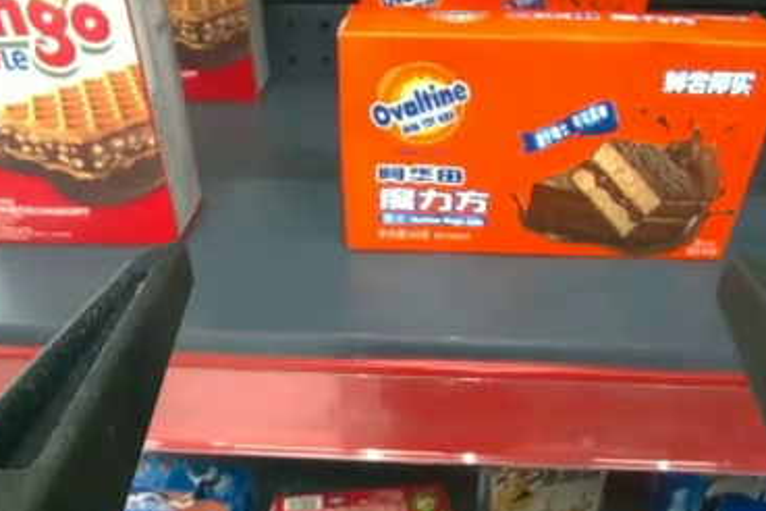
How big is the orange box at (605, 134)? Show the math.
Actual span ≈ 16.6 cm
Edge pixels: (341, 127), (762, 139)
Apparent span = √((762 − 341)² + (139 − 127)²) = 421 px
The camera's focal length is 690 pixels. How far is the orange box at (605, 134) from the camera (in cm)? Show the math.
Depth = focal length × actual span / apparent span = 690 × 16.6 / 421 = 27.2 cm
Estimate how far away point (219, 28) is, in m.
0.415
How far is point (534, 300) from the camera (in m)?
0.283
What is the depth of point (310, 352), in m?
0.264
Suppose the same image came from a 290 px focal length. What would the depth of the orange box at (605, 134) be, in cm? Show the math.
Depth = focal length × actual span / apparent span = 290 × 16.6 / 421 = 11.4 cm
